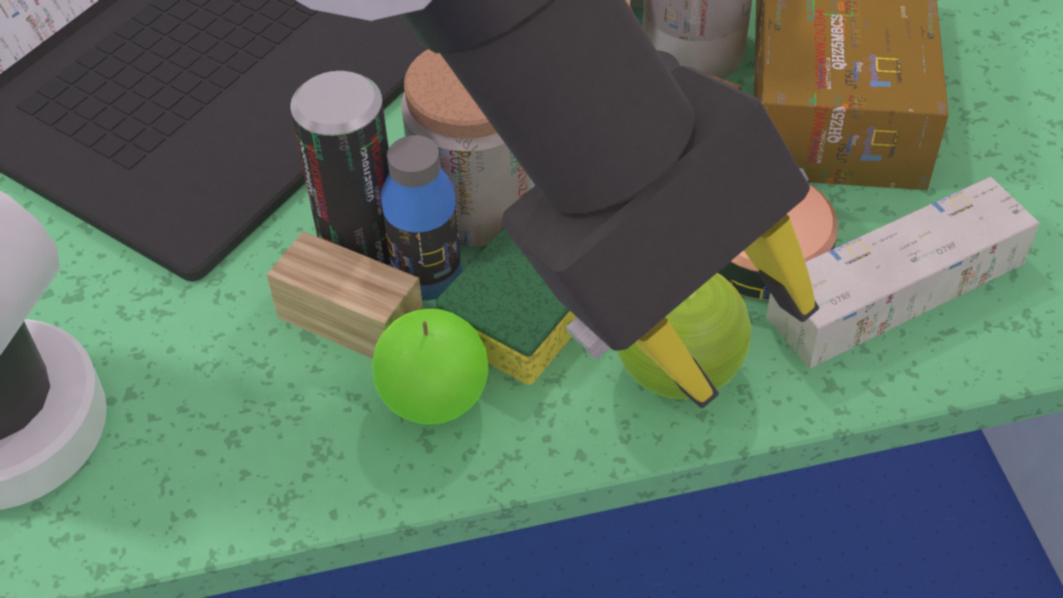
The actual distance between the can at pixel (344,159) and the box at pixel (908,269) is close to 34.2 centimetres.
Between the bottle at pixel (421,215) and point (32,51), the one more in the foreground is the bottle at pixel (421,215).
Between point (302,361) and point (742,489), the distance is 108.1 centimetres.
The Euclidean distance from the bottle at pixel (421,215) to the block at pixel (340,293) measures 6.8 centimetres.
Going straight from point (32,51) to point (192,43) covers 11.3 centimetres.
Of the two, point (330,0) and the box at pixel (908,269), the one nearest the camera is point (330,0).
